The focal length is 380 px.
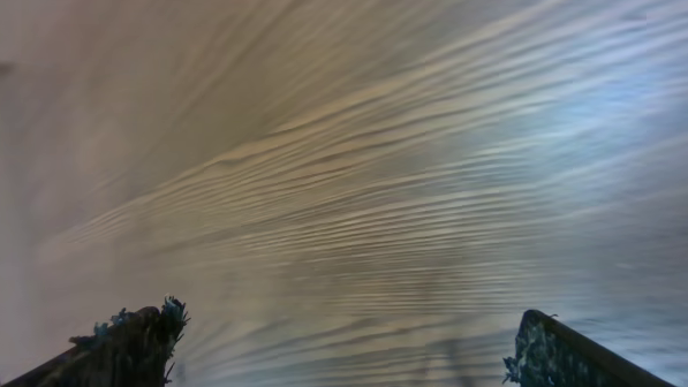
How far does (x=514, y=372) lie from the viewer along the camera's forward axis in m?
0.216

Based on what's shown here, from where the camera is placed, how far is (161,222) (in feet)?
1.474

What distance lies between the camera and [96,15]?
520 millimetres

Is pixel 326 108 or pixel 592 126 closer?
pixel 592 126

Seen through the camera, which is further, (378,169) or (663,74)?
(378,169)

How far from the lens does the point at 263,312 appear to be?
0.349 meters

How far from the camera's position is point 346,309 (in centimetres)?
28.8

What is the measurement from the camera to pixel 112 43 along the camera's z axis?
49.7 cm

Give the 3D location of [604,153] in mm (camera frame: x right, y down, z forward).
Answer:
(128, -20, 181)

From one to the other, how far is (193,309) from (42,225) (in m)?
0.544

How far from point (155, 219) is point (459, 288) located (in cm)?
38.1

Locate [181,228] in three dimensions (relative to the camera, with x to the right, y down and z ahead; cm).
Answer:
(-18.4, 4.0, 42.5)

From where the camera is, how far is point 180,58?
15.74 inches

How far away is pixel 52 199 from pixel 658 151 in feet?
2.840

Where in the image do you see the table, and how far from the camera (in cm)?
(385, 158), 25.7 cm

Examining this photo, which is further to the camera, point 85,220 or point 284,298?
point 85,220

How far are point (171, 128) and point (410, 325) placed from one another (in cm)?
33.4

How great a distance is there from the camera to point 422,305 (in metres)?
0.249
